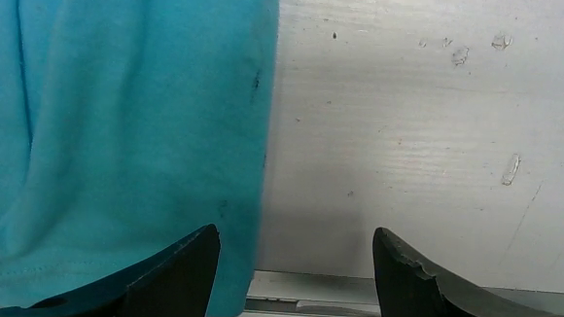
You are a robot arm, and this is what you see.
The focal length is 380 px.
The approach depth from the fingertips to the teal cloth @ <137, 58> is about four centimetres.
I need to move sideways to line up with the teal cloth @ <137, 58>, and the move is six centimetres left.
